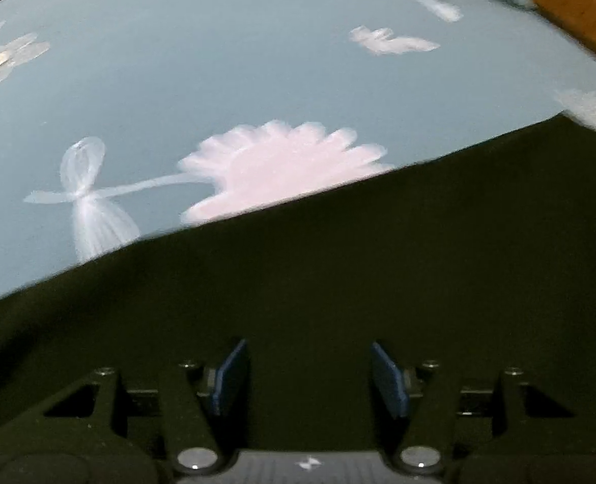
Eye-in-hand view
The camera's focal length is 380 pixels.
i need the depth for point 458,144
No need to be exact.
303mm
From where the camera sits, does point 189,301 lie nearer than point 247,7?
yes
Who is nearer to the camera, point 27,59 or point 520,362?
point 520,362
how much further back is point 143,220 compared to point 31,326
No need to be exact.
69mm
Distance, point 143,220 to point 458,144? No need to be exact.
259mm
